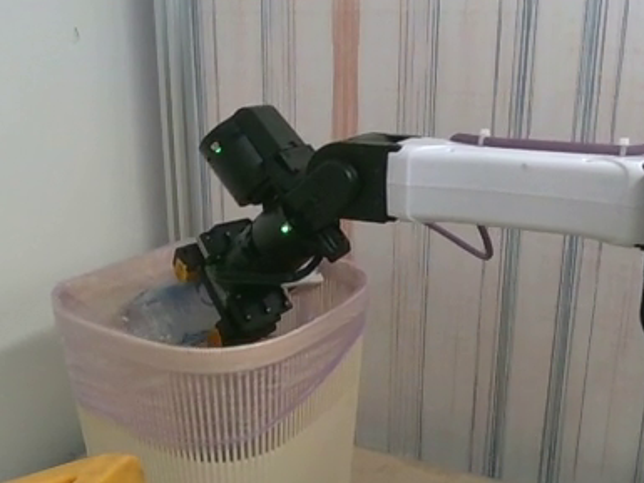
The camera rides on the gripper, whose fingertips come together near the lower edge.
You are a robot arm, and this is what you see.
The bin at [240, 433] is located 43.6 cm from the end effector's fingertips.
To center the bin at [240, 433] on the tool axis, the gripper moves 11.7 cm left and 28.2 cm down.
